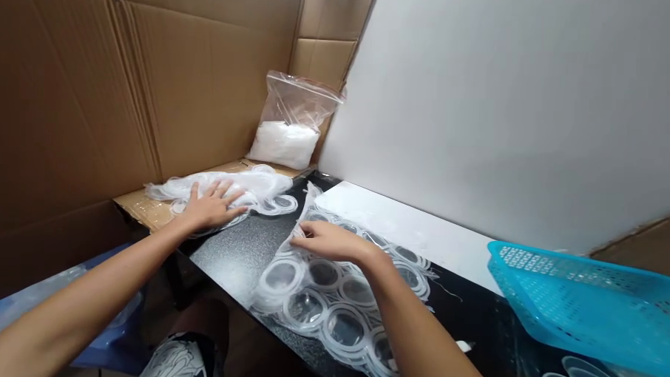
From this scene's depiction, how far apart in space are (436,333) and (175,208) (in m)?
0.47

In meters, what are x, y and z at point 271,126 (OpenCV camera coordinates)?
(-0.171, -0.227, 0.598)

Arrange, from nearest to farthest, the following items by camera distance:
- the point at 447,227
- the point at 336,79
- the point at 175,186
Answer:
the point at 175,186 → the point at 336,79 → the point at 447,227

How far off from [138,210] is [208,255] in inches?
7.68

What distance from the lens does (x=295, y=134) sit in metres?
0.61

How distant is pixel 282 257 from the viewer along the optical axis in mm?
376

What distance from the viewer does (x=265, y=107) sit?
57.3 centimetres

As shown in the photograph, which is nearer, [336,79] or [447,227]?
[336,79]

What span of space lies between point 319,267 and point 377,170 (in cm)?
74.6

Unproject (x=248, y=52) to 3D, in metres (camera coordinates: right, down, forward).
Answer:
(-0.183, -0.396, 0.440)

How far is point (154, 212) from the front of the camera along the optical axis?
40.3 centimetres

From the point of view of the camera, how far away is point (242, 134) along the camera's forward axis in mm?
600

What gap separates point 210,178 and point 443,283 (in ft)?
1.76

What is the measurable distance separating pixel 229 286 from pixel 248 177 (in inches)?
11.99

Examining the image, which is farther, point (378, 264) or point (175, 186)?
point (175, 186)

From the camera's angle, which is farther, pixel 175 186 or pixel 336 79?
pixel 336 79

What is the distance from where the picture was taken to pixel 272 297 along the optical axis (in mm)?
320

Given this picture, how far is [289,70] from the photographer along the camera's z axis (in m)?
0.58

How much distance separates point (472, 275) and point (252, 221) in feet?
1.44

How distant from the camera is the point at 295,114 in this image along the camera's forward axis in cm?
56.2

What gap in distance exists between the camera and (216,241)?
0.41m

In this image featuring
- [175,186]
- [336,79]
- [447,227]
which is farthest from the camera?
[447,227]

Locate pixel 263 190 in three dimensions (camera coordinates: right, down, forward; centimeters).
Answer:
(-17.2, 0.7, 53.4)
